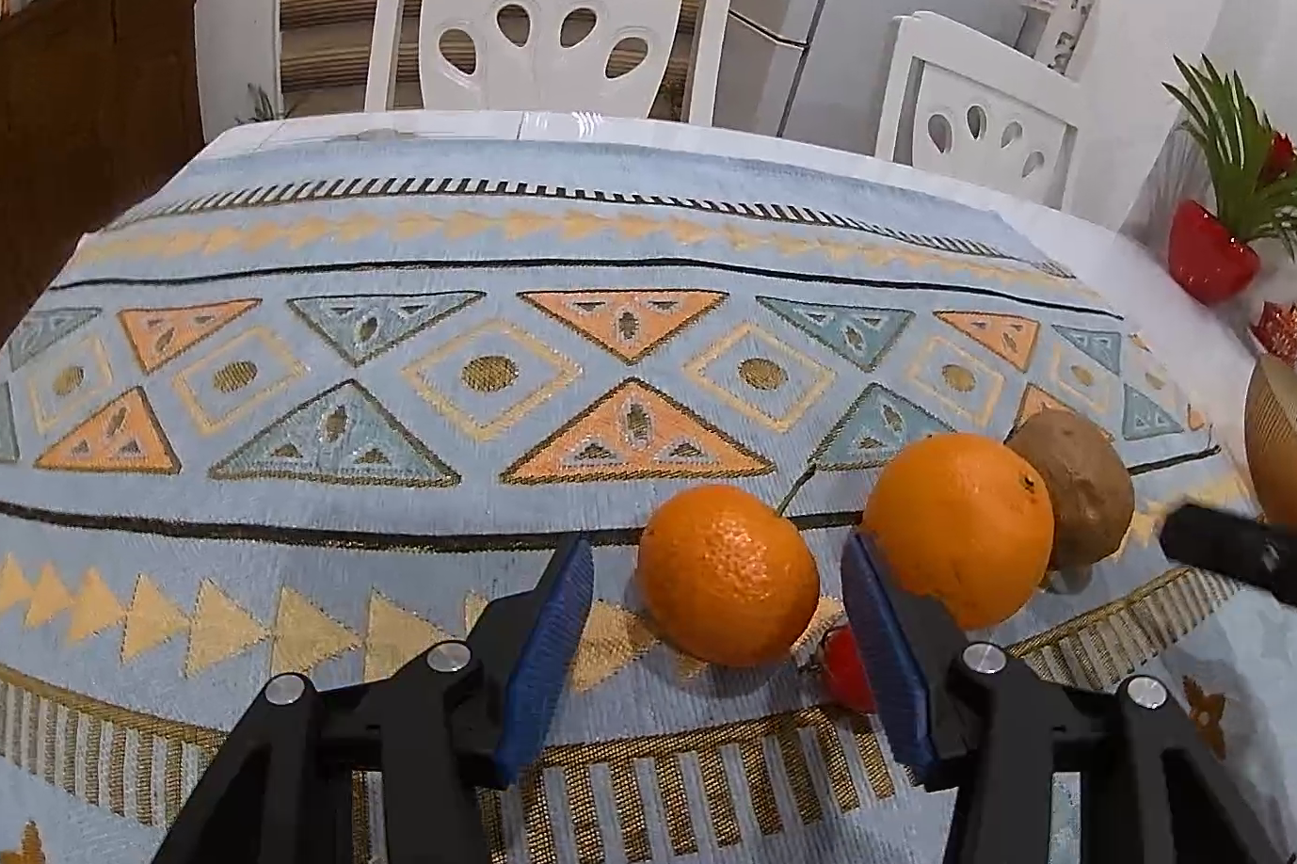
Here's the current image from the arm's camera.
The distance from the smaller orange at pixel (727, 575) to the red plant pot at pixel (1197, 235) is 83cm.
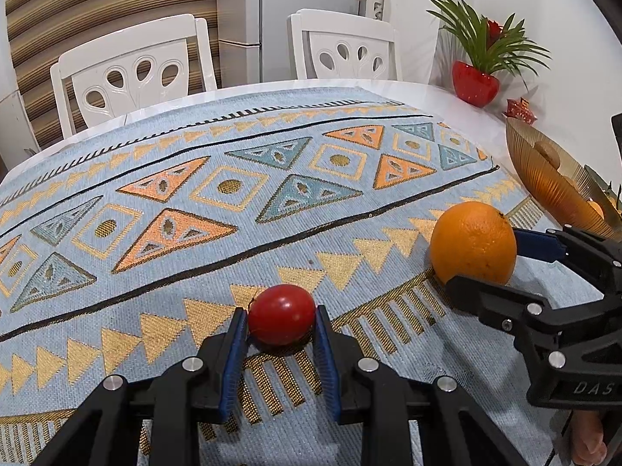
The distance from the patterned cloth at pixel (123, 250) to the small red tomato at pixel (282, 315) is 12cm.
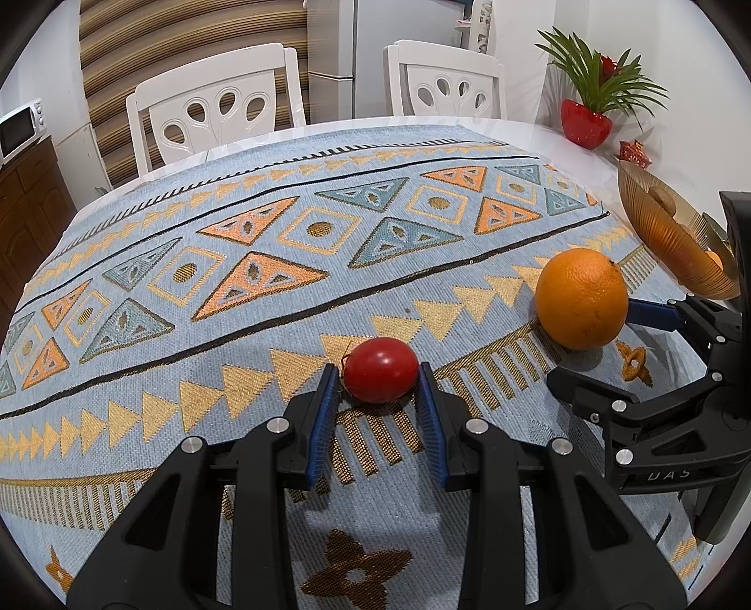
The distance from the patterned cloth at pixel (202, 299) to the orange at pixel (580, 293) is 21cm.
